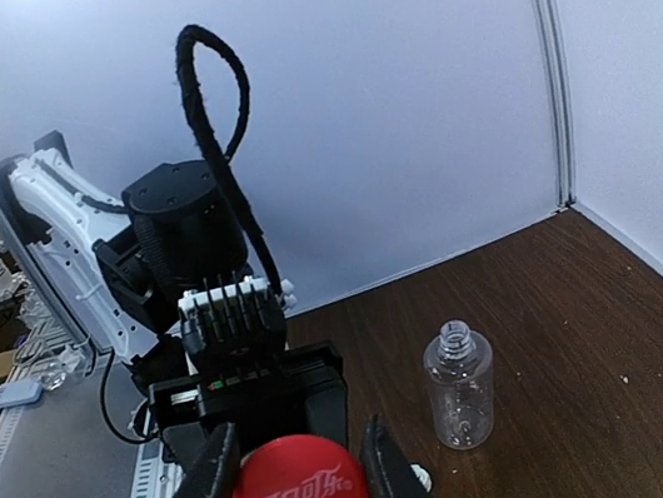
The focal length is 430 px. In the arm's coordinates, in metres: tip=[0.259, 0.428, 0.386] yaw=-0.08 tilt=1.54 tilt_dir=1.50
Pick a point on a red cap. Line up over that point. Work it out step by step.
Red cap: pixel (299, 478)
Where the gripper would land: (299, 447)
Gap right in the picture ≈ 0.002 m
Gap up in the picture ≈ -0.012 m
Picture right, in the arm's axes = (cos(yaw), sin(yaw)) = (cos(-0.08), sin(-0.08)) = (0.997, -0.080)
Picture up, in the arm's axes = (-sin(yaw), cos(yaw)) = (0.080, 0.997)
Move = gap right × picture right + gap up × picture up = 0.002 × (0.997, -0.080) + (-0.012) × (0.080, 0.997) = (0.001, -0.012) m
Goal = tip + move = (0.259, 0.428) + (0.001, -0.012) = (0.260, 0.416) m
Length of the move = √(0.001² + (-0.012)²) = 0.012 m
Lined up before the move (within 0.02 m)? 0.012 < 0.02, so yes
